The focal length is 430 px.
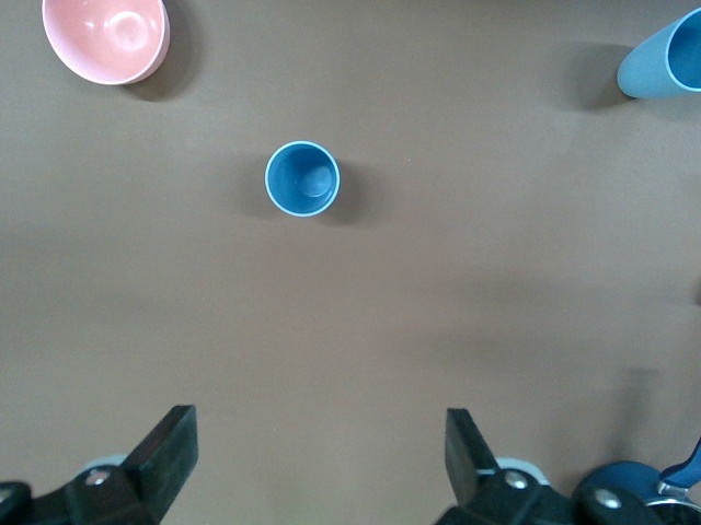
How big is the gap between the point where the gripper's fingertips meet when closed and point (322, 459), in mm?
536

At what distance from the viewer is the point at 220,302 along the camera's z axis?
59.1cm

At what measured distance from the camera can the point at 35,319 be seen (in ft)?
1.978

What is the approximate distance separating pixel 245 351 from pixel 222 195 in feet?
0.729

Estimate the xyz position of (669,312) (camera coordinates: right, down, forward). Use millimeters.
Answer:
(437, 66, 579)

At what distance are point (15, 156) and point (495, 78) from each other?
627 millimetres

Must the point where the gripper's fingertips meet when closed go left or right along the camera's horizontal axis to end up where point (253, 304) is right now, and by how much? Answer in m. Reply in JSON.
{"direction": "left", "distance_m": 0.128}

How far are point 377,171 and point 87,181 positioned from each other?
1.263ft

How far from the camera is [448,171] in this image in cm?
54.5

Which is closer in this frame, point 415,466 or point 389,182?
point 389,182

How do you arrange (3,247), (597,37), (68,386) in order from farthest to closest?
(68,386)
(3,247)
(597,37)

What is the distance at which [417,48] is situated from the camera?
1.689 feet

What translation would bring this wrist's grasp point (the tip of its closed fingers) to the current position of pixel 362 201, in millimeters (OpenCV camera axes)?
(22, -142, 393)

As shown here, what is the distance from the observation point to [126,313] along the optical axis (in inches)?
23.52

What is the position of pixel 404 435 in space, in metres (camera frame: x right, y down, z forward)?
(0.077, 0.256, 0.630)

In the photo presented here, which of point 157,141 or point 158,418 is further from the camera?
point 158,418

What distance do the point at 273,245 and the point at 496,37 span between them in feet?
1.253

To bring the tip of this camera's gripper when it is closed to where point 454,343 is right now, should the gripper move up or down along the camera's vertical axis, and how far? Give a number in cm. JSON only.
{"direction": "down", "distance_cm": 5.3}

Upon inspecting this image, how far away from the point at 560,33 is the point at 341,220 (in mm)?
351

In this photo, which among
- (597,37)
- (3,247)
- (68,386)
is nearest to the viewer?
(597,37)

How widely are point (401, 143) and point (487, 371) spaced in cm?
34.0

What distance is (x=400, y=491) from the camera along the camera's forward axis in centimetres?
65.2

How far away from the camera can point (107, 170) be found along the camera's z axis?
55.5cm

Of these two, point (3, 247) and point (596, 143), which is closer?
point (596, 143)

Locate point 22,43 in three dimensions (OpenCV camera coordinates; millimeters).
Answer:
(-411, -275, 523)

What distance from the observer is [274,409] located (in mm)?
625

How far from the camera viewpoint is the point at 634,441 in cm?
62.4
